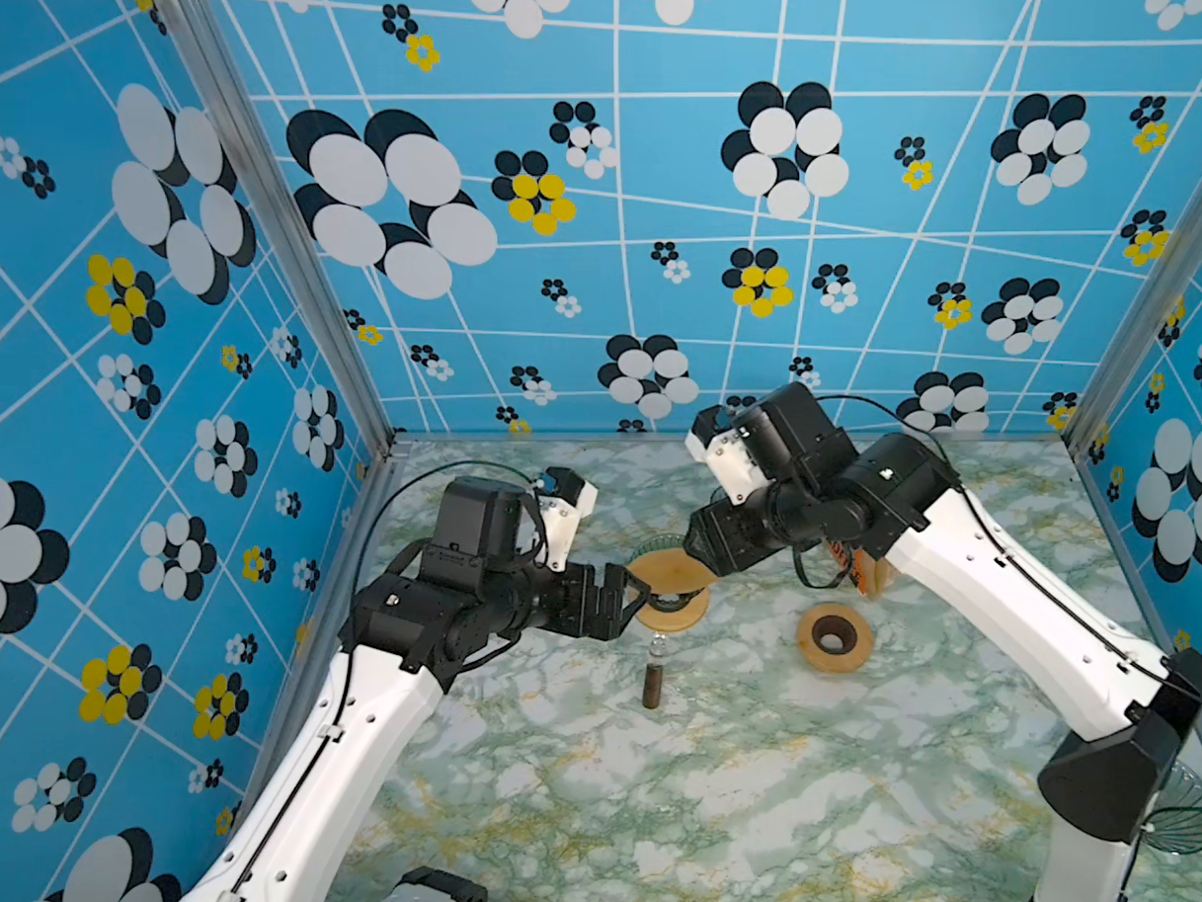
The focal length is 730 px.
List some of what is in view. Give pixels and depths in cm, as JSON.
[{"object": "glass server with wooden handle", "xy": [653, 673], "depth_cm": 87.6}]
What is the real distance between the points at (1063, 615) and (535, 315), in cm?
85.5
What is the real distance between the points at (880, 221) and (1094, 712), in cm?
73.1
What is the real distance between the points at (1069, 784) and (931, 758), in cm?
41.4
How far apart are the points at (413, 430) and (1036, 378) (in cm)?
104.7
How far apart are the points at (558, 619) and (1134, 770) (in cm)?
44.1
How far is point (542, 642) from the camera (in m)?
0.99
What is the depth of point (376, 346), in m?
1.13
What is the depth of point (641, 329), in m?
1.12
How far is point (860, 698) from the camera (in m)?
0.94
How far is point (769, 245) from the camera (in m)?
1.01
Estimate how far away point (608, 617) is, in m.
0.64
